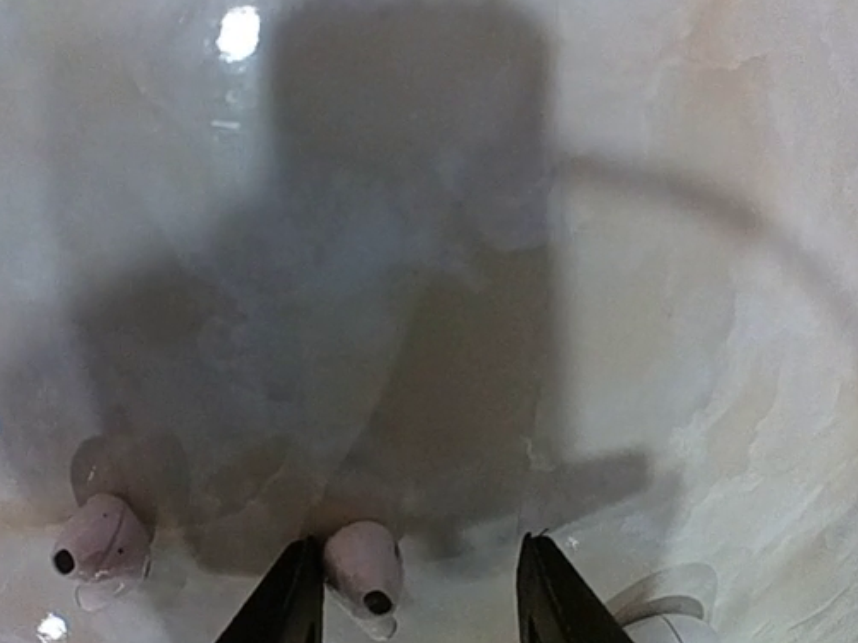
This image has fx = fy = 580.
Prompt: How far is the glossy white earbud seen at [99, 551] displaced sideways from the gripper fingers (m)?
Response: Left by 0.048m.

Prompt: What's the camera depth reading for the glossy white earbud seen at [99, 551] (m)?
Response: 0.071m.

